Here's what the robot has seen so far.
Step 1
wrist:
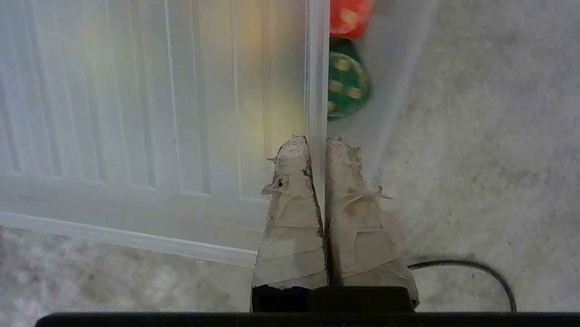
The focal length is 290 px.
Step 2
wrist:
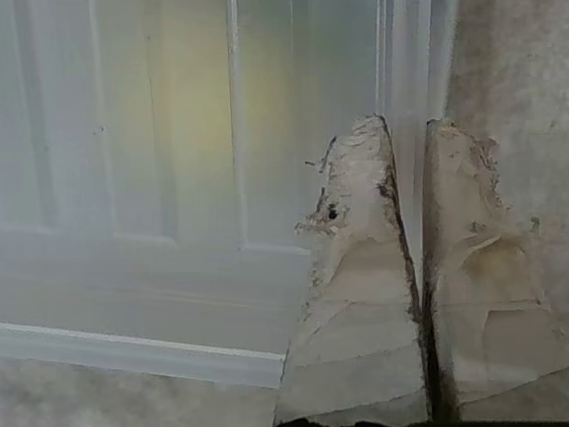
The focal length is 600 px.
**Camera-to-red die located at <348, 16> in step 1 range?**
Around 0.202 m.

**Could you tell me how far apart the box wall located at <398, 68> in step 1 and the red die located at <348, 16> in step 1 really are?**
About 0.075 m.

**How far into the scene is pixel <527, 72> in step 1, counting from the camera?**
About 0.248 m.

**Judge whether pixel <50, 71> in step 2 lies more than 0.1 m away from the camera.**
yes

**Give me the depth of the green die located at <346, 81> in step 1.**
It's 0.222 m away.

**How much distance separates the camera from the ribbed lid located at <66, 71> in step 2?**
It's roughly 0.237 m from the lens.

